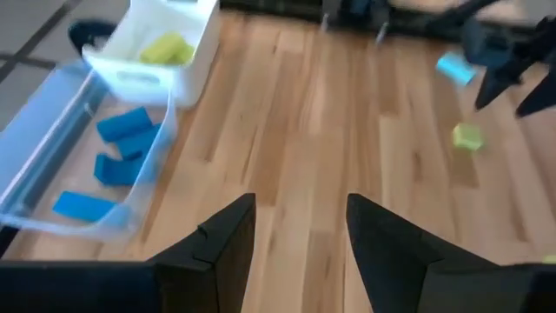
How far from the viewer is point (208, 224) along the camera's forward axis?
3.04 inches

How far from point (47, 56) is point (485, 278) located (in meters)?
2.134

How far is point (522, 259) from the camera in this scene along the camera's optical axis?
0.320 m

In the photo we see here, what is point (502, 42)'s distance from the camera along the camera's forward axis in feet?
0.925

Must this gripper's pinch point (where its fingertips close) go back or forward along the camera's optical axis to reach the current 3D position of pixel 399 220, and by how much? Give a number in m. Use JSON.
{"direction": "back", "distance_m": 0.027}

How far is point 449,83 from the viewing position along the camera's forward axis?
1.543ft

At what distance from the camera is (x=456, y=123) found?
0.425 meters

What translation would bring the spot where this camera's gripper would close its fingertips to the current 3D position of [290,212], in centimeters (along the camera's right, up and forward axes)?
(0.2, -4.3, 21.9)

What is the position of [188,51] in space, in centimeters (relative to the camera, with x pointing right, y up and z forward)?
(-13.9, 16.2, 42.3)

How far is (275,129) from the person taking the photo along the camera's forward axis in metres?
0.396

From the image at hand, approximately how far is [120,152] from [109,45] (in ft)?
0.513

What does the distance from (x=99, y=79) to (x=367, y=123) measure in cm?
37.5

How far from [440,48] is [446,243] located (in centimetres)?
56.2

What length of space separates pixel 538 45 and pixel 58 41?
215.8 centimetres

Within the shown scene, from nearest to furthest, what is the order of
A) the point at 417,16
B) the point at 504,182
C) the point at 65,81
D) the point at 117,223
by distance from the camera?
the point at 117,223 < the point at 65,81 < the point at 504,182 < the point at 417,16

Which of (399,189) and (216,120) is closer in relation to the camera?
(399,189)

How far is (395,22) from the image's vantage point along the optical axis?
1.673 ft

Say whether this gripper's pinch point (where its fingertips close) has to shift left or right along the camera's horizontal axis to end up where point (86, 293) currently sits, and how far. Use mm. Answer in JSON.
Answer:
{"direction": "left", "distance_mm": 35}

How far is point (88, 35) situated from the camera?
43.3 cm

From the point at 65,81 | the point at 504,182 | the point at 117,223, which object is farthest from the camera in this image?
the point at 504,182

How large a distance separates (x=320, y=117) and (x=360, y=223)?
33.2cm

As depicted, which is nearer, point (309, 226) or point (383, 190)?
point (309, 226)

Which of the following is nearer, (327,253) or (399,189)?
(327,253)

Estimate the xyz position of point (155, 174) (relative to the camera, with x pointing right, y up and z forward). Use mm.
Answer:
(-152, -18, 341)

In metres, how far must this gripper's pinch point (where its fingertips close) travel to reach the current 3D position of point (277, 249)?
0.213

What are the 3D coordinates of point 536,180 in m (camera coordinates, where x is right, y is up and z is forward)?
(0.353, -0.029, 0.384)

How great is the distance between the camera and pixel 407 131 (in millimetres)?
410
